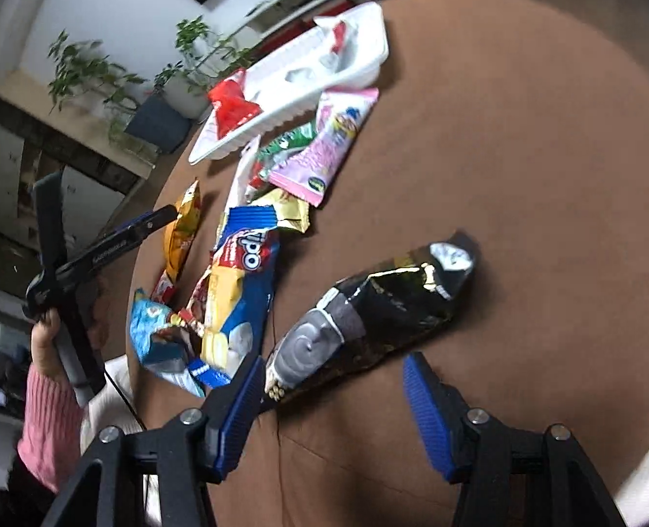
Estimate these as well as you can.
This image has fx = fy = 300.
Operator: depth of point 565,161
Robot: 13cm
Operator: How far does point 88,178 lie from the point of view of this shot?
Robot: 231cm
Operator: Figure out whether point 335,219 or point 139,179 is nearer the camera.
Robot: point 335,219
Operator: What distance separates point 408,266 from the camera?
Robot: 12cm
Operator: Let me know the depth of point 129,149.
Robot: 220cm
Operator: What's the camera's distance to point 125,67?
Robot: 152cm
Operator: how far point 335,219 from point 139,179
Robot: 306cm
